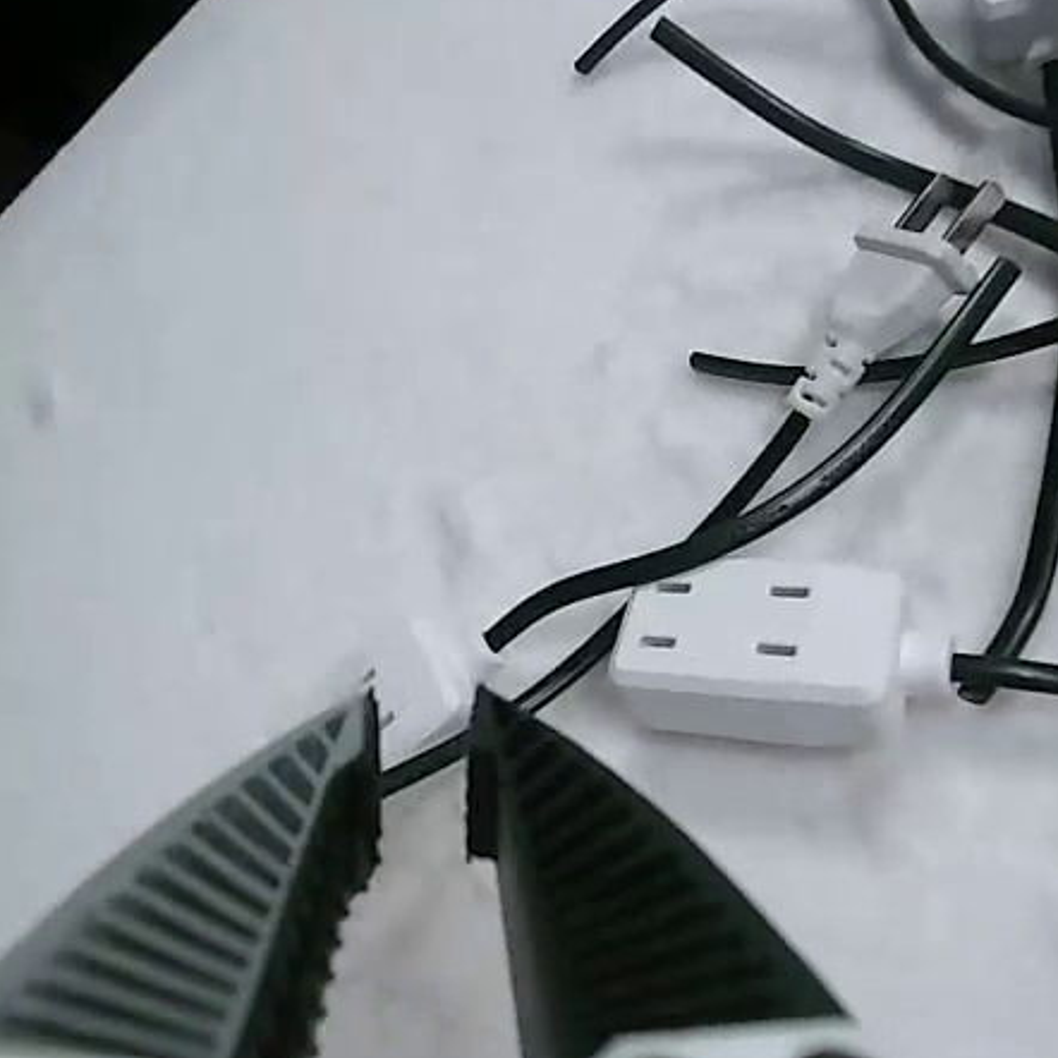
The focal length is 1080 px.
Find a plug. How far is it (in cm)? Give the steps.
Pixel: (740, 649)
Edge pixels: (617, 642), (949, 663)
Size in pixels = sqrt((949 - 617)^2 + (663 - 642)^2) = 333 px
Actual size ≈ 5.5 cm
Depth = focal length * actual size / size in pixels = 1080 * 5.5 / 333 = 17.8 cm
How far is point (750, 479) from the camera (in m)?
0.21
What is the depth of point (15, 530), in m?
0.35
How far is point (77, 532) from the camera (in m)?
0.33
